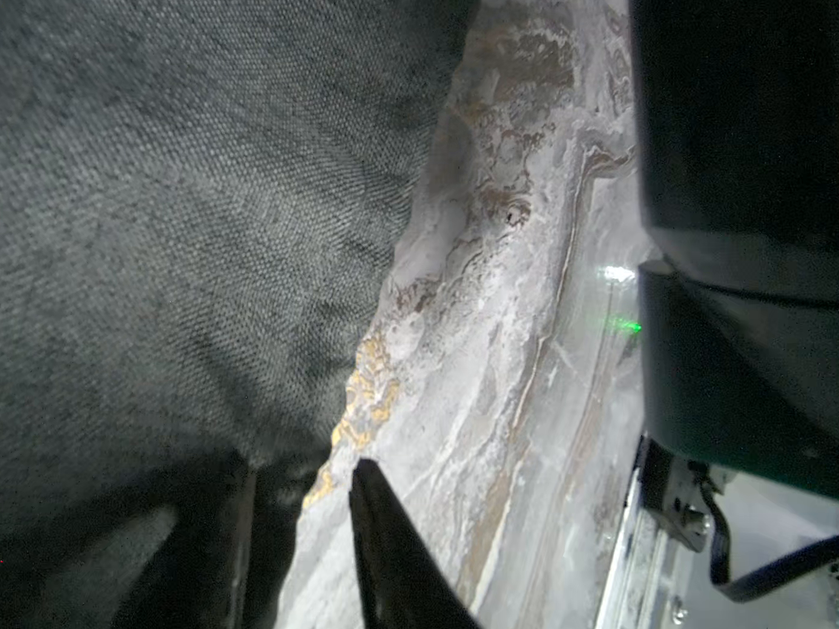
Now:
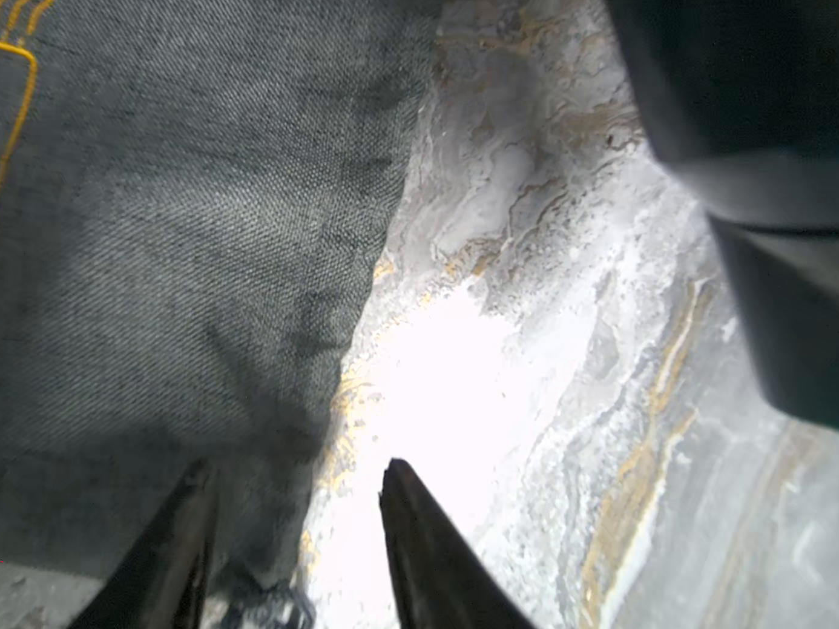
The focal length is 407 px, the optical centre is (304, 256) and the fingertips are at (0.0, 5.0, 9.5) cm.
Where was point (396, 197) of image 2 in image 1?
[409, 216]
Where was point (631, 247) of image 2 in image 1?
[511, 305]
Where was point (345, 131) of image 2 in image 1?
[366, 138]
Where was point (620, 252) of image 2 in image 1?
[506, 308]
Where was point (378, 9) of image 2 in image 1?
[412, 32]
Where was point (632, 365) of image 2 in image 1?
[502, 403]
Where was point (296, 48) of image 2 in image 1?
[326, 38]
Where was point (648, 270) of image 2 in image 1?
[518, 325]
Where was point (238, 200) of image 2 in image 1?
[276, 184]
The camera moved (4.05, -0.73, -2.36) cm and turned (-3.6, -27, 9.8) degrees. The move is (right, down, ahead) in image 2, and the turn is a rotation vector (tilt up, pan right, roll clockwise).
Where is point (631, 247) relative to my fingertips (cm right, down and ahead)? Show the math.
Match in image 1: (511, 305)
Lens distortion: small
Corrected for the turn = (511, 305) rotated by (3.6, 27, -9.8) degrees = (868, 221)
Parallax in x = 868 - 631 = 237 px
Pixels from centre = 868 - 304 = 564 px
Depth = (focal length × move right - pixels from centre × move ahead) / parallax = (407 × 4.05 - 564 × (-2.36)) / 237 = (1648.35 - (-1331.04)) / 237 = 2979.39 / 237 = 12.6 cm
Right of the camera = (x - centre x) × depth / focal length = (631 - 304) × 12.6 / 407 = 10.1 cm
Down from the camera = (y - centre y) × depth / focal length = (247 - 256) × 12.6 / 407 = -0.3 cm
Offset = (right, down, depth) - fingertips = (10.1, -0.3, 12.6) - (0.0, 5.0, 9.5) = (10.1, -5.3, 3.1) cm
Would the fingertips close on that exact spot? no
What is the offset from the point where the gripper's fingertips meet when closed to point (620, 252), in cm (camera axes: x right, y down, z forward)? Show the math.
Match in image 1: (506, 308)
Lens distortion: small
Corrected for the turn = (506, 308) rotated by (3.6, 27, -9.8) degrees = (857, 227)
Parallax in x = 857 - 620 = 237 px
Pixels from centre = 857 - 304 = 553 px
Depth = (focal length × move right - pixels from centre × move ahead) / parallax = (407 × 4.05 - 553 × (-2.36)) / 237 = (1648.35 - (-1305.08)) / 237 = 2953.43 / 237 = 12.5 cm
Right of the camera = (x - centre x) × depth / focal length = (620 - 304) × 12.5 / 407 = 9.7 cm
Down from the camera = (y - centre y) × depth / focal length = (252 - 256) × 12.5 / 407 = -0.1 cm
Offset = (right, down, depth) - fingertips = (9.7, -0.1, 12.5) - (0.0, 5.0, 9.5) = (9.7, -5.1, 3.0) cm
Would the fingertips close on that exact spot? no
